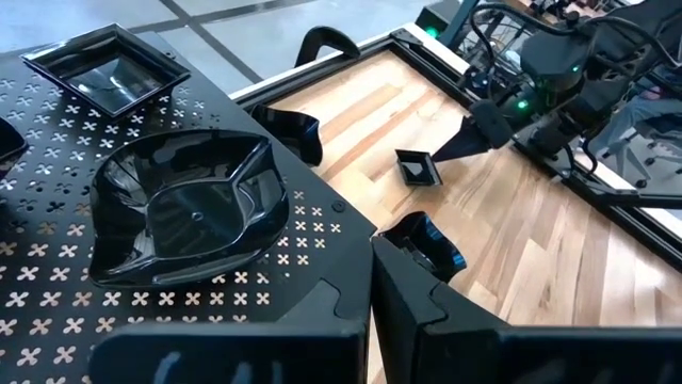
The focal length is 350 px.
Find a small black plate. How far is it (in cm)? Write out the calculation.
Position in the image: (426, 244)
Opposite edges: (399, 222), (463, 268)
Size in pixels = √((463 - 399)² + (268 - 222)²) = 79 px
Real size ≈ 9.1 cm
Depth = focal length × real size / size in pixels = 350 × 9.1 / 79 = 40.3 cm
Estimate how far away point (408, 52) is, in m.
0.713
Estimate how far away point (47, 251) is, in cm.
15.8
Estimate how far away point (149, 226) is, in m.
0.161
